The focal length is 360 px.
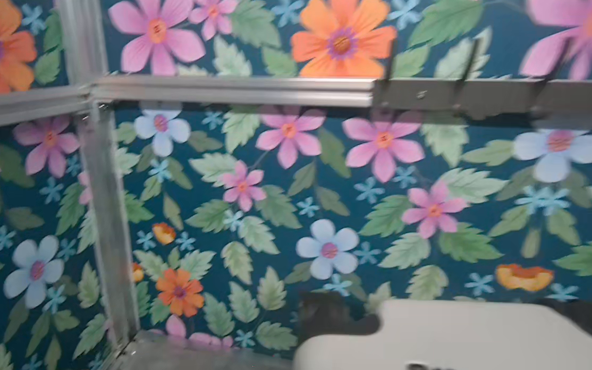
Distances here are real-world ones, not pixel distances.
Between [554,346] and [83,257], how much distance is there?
0.589 metres

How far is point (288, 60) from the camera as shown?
18.73 inches

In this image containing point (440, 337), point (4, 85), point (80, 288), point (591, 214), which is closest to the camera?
point (440, 337)

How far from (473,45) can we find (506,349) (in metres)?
0.307

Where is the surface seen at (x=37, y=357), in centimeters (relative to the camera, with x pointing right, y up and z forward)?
(-36.2, -22.5, 45.9)

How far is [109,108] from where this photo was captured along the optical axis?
533 millimetres

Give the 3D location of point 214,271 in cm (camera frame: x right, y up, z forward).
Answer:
(-14.1, -13.7, 58.9)

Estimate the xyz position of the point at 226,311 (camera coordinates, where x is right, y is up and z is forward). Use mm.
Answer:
(-125, -205, 606)

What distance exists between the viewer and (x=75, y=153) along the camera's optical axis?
0.500 m

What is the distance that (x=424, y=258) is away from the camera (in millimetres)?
528

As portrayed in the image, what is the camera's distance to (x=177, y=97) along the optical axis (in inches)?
19.06

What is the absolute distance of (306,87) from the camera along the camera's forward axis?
454 millimetres

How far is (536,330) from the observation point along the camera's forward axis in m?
0.319

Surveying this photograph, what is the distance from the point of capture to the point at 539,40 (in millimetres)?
429

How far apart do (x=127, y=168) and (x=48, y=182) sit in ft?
0.415

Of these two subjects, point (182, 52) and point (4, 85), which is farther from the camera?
point (182, 52)

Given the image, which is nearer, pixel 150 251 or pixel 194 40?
pixel 194 40

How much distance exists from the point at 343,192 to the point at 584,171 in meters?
0.289

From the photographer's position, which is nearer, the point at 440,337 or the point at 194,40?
the point at 440,337

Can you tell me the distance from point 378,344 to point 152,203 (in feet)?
1.397

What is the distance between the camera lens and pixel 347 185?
0.518 meters

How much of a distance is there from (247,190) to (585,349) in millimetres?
403

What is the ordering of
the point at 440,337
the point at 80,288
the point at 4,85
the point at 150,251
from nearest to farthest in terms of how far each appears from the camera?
the point at 440,337
the point at 4,85
the point at 80,288
the point at 150,251
